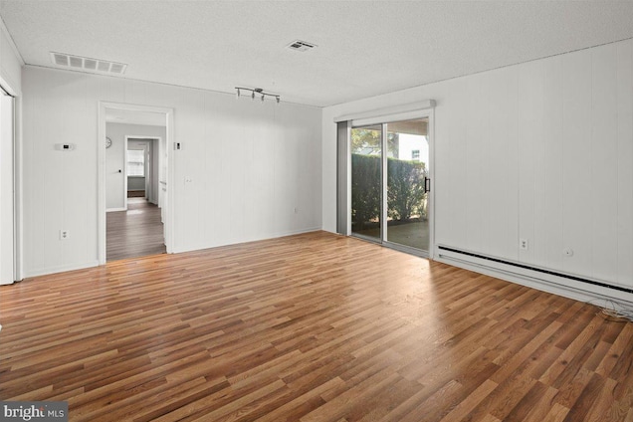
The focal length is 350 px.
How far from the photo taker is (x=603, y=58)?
3.41 metres

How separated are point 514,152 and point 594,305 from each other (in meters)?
1.79

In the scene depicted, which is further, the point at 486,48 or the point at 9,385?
the point at 486,48

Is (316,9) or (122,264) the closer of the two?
(316,9)

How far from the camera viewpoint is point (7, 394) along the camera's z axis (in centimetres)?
206

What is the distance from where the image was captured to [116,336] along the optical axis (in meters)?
2.79

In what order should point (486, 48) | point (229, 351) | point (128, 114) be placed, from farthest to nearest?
point (128, 114), point (486, 48), point (229, 351)

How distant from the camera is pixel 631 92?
3.25 metres

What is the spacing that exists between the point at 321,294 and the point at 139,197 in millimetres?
12670

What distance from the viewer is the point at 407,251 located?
560 cm

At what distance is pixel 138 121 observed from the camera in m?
10.1

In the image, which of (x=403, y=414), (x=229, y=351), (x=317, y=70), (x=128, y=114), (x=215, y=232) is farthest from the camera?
(x=128, y=114)

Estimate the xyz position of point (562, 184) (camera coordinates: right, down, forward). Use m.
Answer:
(2.61, -0.28, 3.75)

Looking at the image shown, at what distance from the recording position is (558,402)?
2008mm

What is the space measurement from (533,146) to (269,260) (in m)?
3.61

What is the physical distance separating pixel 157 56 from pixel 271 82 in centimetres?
161

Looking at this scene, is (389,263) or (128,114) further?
(128,114)

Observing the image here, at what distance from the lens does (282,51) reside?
3.77 metres

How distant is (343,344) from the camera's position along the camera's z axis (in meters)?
2.66

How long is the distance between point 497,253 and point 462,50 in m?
2.41

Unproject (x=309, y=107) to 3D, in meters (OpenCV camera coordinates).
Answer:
(-0.15, -2.04, 7.04)

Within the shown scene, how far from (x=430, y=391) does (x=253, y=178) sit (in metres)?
4.92

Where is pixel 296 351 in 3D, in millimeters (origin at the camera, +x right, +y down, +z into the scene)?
(-147, 1016, 2560)
